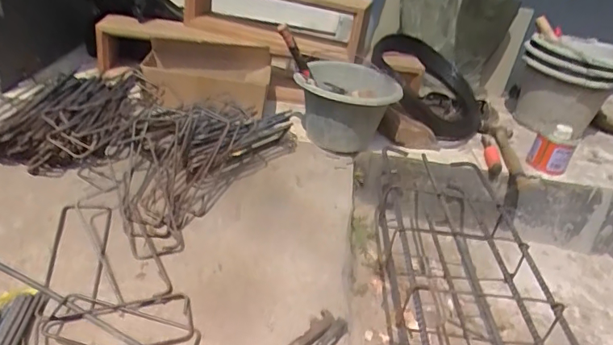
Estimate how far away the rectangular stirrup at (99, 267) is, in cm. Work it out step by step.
Edge pixels: (110, 207), (91, 298)
Actual span: about 17.0 cm
Span in pixels = sqrt((110 - 91)^2 + (298 - 207)^2) = 93 px
Focal length: about 480 px
Distance from the camera = focal length * actual span / span in pixels = 480 * 17.0 / 93 = 87.7 cm
